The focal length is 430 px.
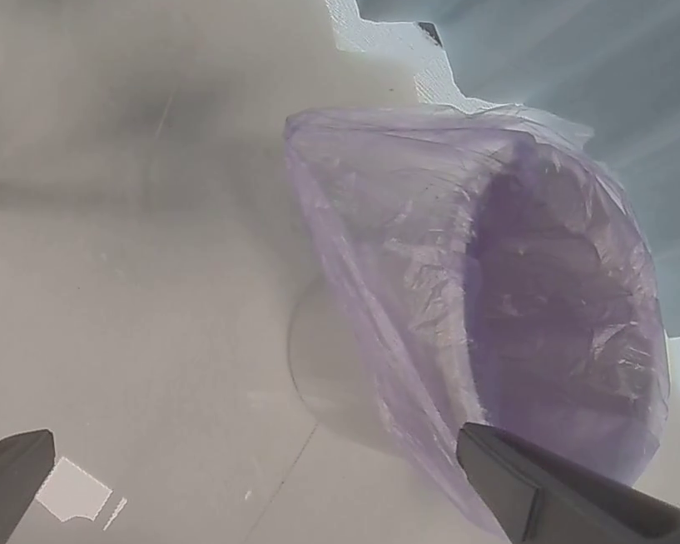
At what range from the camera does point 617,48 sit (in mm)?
506

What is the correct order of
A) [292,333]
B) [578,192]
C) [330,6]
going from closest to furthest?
[578,192], [292,333], [330,6]

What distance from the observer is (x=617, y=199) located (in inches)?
11.38

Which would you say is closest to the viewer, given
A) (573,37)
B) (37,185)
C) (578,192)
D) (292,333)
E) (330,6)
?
(578,192)

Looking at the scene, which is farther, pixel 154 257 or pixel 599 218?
pixel 154 257

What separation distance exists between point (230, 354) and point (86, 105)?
0.926 ft

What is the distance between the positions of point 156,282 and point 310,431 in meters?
0.200

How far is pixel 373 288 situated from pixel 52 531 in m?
0.320

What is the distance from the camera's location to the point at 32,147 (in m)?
0.320

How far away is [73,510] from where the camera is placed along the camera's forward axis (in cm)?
28.4

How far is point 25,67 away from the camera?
325 mm

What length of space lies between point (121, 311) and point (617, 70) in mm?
676

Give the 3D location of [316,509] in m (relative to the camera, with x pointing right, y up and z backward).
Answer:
(-0.015, -0.227, -0.390)

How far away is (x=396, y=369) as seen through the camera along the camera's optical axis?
0.699 ft

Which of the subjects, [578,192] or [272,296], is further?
[272,296]

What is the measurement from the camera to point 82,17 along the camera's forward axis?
14.39 inches

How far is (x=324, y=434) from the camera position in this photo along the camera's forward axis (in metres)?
0.410

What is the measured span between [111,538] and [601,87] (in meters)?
0.770

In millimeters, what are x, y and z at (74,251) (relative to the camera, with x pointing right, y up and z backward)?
(-227, 14, -325)

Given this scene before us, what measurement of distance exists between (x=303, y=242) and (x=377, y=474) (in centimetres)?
25.0

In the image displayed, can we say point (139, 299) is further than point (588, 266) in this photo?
Yes

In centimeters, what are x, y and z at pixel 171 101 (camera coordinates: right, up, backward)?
(-17.1, 17.8, -40.1)

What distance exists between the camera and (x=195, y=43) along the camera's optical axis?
42.9 centimetres
